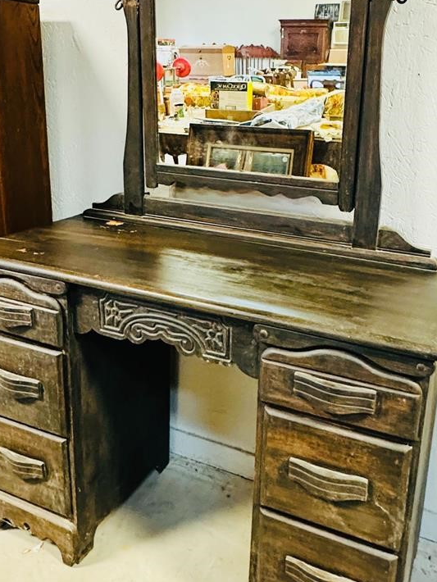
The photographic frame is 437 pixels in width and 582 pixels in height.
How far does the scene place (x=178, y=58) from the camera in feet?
5.10

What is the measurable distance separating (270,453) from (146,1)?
121 cm

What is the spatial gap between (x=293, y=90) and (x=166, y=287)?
24.2 inches

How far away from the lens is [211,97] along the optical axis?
1545mm

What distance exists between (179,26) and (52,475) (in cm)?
125

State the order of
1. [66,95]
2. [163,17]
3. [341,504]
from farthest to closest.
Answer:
[66,95] → [163,17] → [341,504]

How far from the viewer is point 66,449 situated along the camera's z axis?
1.56 meters

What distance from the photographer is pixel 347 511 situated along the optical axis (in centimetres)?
119

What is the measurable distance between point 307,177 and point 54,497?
3.56 feet

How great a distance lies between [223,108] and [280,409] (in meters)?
0.82

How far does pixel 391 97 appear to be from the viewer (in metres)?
1.40

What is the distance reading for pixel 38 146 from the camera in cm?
187

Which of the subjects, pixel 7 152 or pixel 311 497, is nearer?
pixel 311 497

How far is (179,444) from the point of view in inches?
82.2

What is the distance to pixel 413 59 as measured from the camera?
1.35 metres

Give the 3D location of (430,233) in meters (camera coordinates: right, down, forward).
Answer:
(0.55, -0.15, 1.47)

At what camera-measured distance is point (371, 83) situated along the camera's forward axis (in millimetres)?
1341

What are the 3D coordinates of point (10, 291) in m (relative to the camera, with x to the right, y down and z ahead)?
(-0.51, 0.00, 1.45)

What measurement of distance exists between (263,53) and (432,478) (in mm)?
1283

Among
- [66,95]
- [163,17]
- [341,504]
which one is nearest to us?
[341,504]

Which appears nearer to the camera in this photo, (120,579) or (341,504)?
(341,504)

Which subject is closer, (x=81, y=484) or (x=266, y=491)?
(x=266, y=491)

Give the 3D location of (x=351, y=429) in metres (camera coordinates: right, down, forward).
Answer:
(0.26, 0.26, 1.14)
